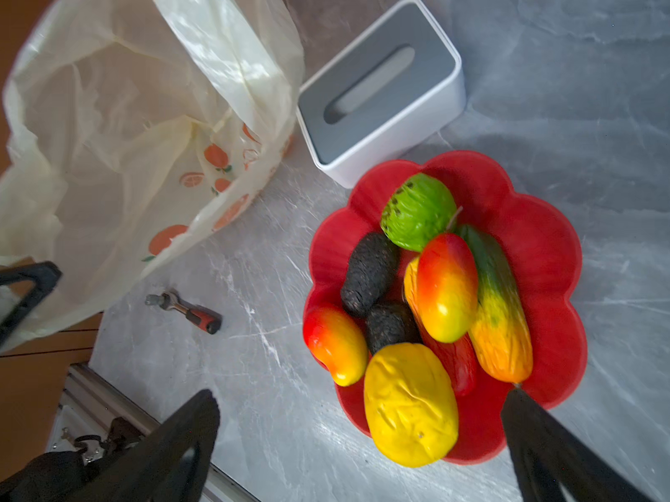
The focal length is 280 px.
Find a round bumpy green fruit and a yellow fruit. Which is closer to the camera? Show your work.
Round bumpy green fruit: pixel (419, 211), depth ≈ 24.1 cm
Yellow fruit: pixel (411, 403), depth ≈ 18.8 cm
Comparison: 18.8 < 24.1
Closer: yellow fruit
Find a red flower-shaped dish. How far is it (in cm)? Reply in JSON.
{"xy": [536, 236], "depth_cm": 23.8}
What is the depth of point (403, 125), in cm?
29.8
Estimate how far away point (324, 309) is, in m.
0.276
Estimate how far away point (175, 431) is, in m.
0.075
